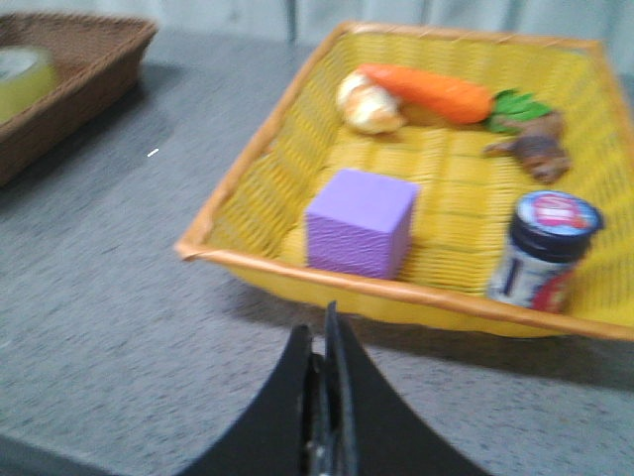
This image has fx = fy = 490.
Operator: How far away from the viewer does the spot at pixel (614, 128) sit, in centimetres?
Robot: 39.8
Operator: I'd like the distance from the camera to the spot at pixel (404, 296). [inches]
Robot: 10.5
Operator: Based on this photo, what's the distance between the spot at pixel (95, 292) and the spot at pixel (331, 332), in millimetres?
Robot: 307
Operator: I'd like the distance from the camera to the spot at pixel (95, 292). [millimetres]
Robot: 364
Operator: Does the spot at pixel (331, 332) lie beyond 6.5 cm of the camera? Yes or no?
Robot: yes
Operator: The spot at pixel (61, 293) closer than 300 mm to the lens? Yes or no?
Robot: no
